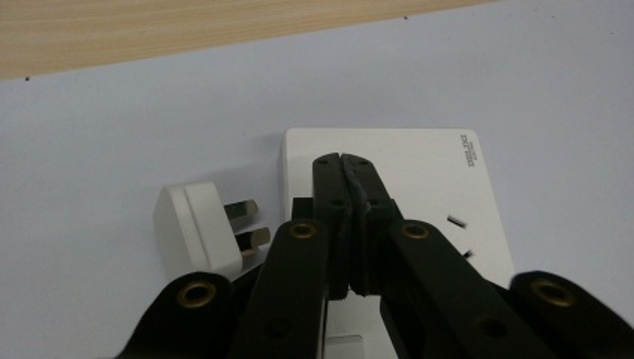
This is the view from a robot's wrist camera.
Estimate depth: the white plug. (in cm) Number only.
10.1

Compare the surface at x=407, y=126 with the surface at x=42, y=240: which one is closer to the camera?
surface at x=42, y=240

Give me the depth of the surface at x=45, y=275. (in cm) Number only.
12.0

